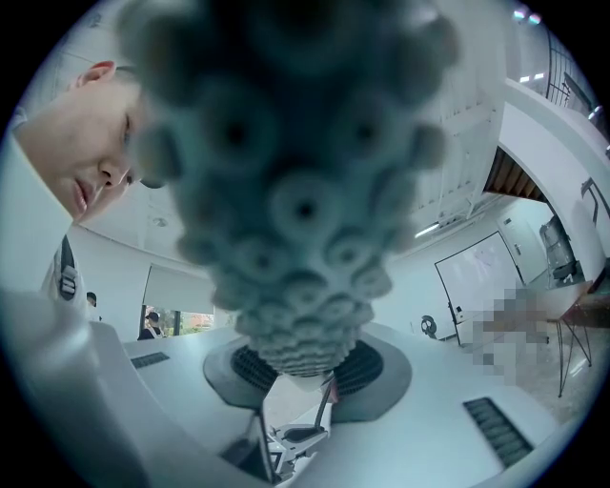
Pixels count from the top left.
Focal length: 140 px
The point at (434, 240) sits 9.7 ft from the camera.
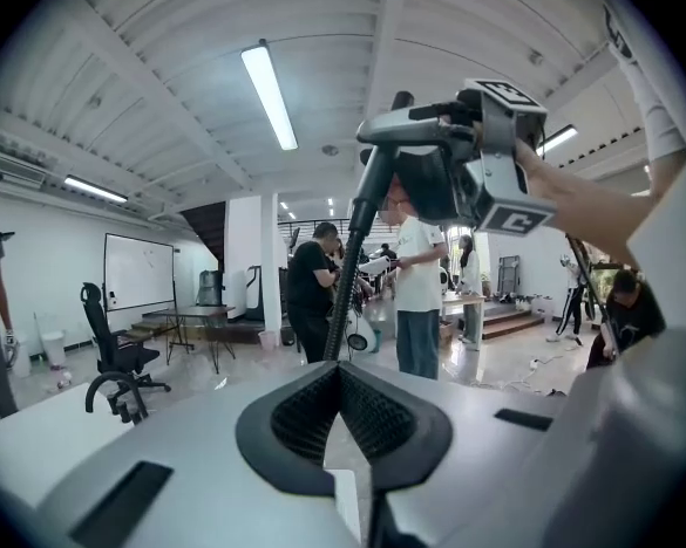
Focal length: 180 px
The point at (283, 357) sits 7.1 ft from the camera.
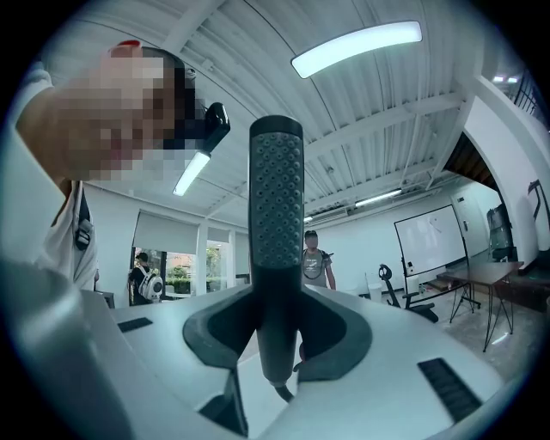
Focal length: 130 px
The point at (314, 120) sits 4.2 ft from the camera.
